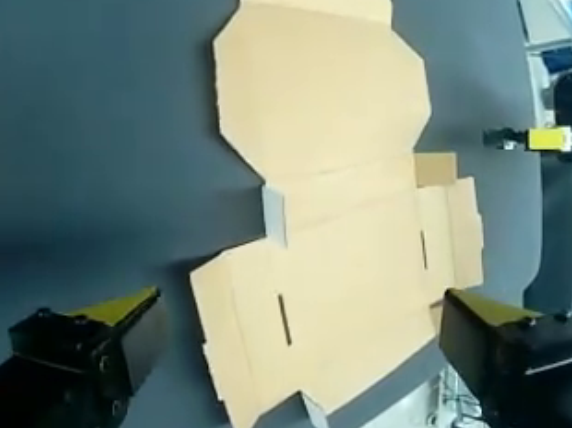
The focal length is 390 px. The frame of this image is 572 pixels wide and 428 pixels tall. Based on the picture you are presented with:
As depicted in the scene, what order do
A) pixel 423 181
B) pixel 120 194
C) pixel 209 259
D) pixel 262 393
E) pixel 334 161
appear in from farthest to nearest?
pixel 423 181
pixel 334 161
pixel 262 393
pixel 209 259
pixel 120 194

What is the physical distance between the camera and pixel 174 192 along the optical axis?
245 mm

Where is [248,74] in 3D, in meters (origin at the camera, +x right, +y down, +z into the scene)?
(-0.029, -0.102, 0.273)

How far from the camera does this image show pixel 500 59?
564 mm

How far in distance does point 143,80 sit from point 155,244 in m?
0.10

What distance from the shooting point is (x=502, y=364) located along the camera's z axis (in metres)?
0.07

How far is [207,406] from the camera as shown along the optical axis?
0.26 metres

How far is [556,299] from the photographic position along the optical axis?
3.433 feet

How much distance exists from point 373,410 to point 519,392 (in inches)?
14.29

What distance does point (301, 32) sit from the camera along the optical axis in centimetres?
30.2

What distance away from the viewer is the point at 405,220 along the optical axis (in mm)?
392

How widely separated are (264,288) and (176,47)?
0.18 meters

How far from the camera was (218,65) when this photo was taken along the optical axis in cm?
25.8

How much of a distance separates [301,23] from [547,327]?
301 mm

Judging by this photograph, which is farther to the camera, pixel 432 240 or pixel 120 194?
pixel 432 240

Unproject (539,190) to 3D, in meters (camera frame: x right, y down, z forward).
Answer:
(0.531, -0.033, 0.692)

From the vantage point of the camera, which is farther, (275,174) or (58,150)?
(275,174)

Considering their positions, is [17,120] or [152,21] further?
[152,21]

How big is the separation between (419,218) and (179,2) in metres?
0.32

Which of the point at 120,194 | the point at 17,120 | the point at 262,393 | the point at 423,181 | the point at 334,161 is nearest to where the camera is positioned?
the point at 17,120

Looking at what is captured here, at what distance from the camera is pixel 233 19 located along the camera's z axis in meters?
0.26

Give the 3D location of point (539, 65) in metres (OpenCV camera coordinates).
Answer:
(2.438, -1.354, 2.946)

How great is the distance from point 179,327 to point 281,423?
136mm
